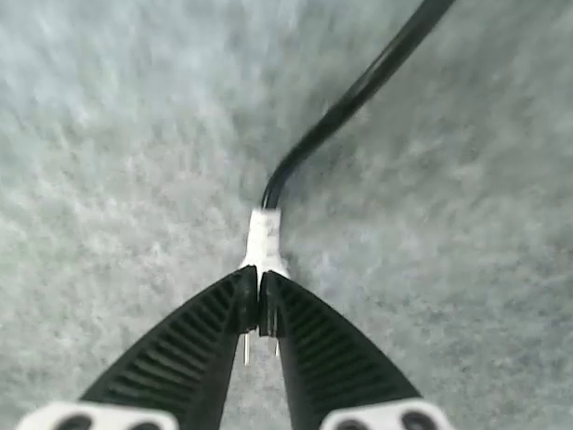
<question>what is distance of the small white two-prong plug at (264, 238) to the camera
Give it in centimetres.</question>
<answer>13.4</answer>
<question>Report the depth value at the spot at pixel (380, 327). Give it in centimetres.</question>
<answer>15.5</answer>
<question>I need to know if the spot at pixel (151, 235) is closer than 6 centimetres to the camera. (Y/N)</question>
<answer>N</answer>
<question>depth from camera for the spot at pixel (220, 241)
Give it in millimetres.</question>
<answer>141</answer>
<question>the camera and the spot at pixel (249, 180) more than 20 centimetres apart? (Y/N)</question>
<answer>N</answer>
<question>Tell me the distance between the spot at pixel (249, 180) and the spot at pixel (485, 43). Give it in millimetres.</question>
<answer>77</answer>
